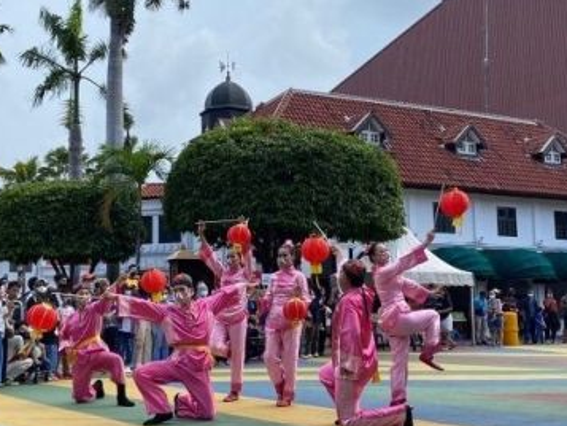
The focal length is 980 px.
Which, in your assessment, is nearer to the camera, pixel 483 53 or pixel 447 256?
pixel 447 256

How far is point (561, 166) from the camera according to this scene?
4133 cm

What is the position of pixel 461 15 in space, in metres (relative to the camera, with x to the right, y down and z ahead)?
(9.84, -10.95, 54.11)

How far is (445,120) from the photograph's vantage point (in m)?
40.5

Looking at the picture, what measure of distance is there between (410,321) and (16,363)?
837 centimetres

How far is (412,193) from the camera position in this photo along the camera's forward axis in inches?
1412

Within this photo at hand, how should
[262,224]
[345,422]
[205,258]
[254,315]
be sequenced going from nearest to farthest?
[345,422], [205,258], [254,315], [262,224]

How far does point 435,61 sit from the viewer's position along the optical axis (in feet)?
179

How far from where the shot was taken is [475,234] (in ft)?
121

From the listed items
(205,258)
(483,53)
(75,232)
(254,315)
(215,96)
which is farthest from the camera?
(483,53)

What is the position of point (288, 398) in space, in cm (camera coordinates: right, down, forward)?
(6, 224, 1194)

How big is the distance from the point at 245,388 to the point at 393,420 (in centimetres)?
510

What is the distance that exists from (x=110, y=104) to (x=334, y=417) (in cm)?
2003

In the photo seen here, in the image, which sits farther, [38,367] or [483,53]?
[483,53]

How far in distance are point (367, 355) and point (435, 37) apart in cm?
4735

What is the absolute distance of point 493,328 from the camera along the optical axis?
1185 inches

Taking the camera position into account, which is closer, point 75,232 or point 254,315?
point 254,315

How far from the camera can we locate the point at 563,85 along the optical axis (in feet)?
165

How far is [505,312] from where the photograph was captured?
30.3m

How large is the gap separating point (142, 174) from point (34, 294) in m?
9.67

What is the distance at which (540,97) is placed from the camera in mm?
50921

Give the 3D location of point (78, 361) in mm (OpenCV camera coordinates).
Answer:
(-2636, 1909, 12603)

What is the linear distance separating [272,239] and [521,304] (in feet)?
34.1
